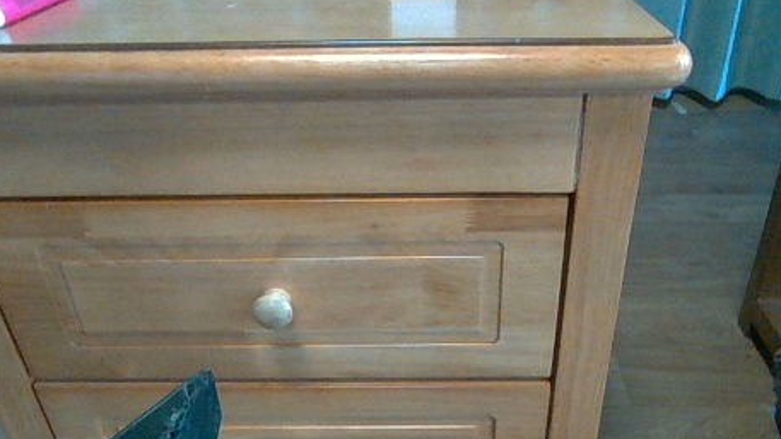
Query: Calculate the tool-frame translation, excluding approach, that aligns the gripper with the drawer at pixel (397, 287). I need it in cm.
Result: Left by 3.0cm / down by 17.7cm.
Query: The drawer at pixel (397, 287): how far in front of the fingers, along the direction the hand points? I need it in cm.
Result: About 28.4cm.
